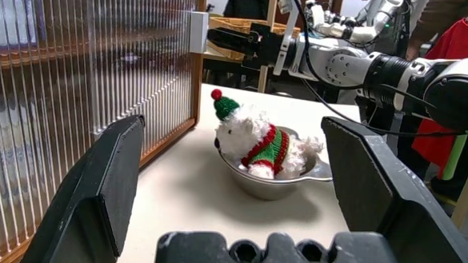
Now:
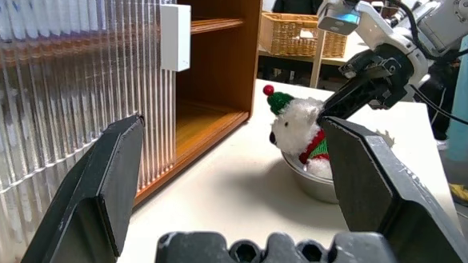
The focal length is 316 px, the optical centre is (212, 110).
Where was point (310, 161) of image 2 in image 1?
[250, 166]
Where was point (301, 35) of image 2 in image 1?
hidden
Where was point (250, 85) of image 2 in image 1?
[196, 92]
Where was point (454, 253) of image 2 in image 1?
on the gripper
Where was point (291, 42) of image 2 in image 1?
hidden
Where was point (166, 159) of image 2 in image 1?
hidden
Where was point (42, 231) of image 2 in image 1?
on the gripper
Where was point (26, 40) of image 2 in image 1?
out of view
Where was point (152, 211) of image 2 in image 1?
hidden
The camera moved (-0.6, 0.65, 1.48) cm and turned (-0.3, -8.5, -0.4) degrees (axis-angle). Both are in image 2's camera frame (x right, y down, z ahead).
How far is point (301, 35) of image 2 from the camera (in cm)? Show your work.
Match in image 1: hidden, so can't triangulate
Estimated depth ≈ 107.5 cm
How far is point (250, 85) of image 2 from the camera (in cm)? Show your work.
Match in image 1: (196, 92)
Lens distortion: small
With the camera's turn undone = (196, 92) rotated by (0.3, 8.5, 0.4) degrees = (243, 90)
Shift in x = 243 − 250 = -7 px, too small to triangulate
Estimated depth ≈ 50.6 cm
